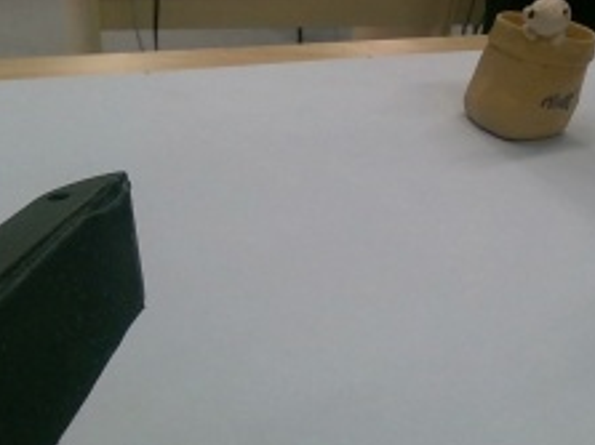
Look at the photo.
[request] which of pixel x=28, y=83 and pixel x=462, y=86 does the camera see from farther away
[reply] pixel x=462, y=86
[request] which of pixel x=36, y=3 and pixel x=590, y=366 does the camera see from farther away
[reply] pixel x=36, y=3
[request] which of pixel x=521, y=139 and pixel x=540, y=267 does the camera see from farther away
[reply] pixel x=521, y=139
